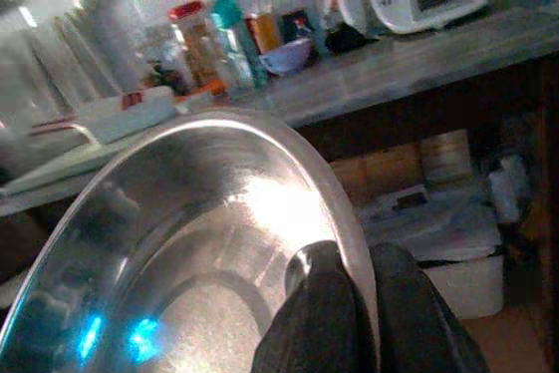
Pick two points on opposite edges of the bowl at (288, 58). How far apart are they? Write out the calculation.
Real size ≈ 11.8 cm
Opposite edges: (266, 67), (310, 50)
Size in pixels = √((310 − 266)² + (67 − 50)²) = 47 px
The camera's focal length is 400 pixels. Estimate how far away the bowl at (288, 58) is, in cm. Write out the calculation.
Distance from the camera = focal length × real size ÷ size in pixels = 400 × 11.8 ÷ 47 = 100.4 cm
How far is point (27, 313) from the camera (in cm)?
17.0
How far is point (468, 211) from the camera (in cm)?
101.6
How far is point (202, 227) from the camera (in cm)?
16.1
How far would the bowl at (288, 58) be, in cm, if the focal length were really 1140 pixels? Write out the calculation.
Distance from the camera = focal length × real size ÷ size in pixels = 1140 × 11.8 ÷ 47 = 286.2 cm
